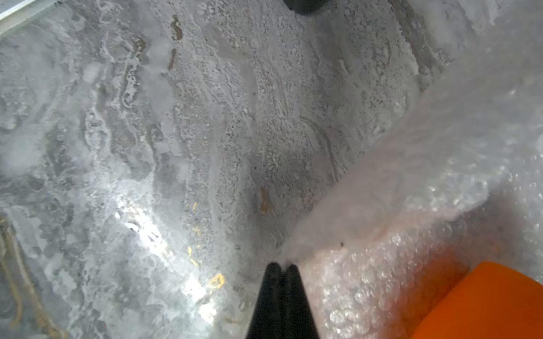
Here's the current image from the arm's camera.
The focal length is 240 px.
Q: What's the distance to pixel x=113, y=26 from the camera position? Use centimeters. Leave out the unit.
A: 12.1
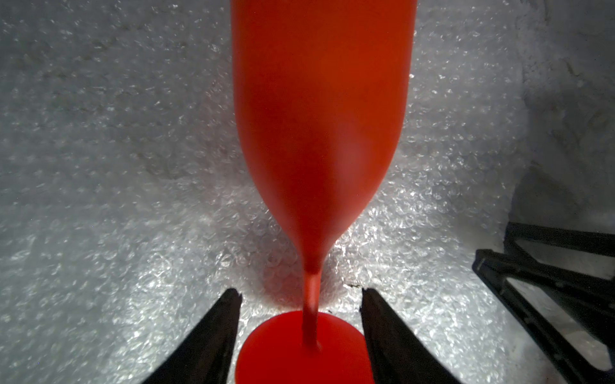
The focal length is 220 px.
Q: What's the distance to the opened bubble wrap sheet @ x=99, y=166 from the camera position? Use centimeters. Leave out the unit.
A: 13.7
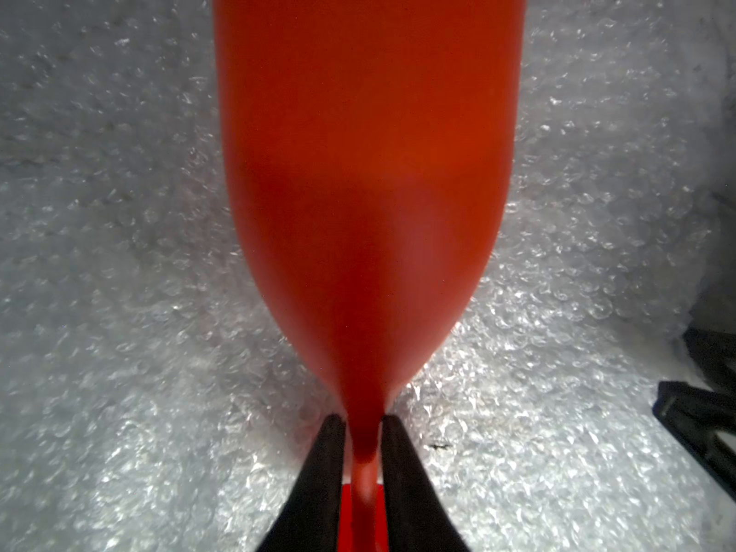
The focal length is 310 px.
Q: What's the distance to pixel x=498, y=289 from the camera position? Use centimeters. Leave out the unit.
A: 13.7
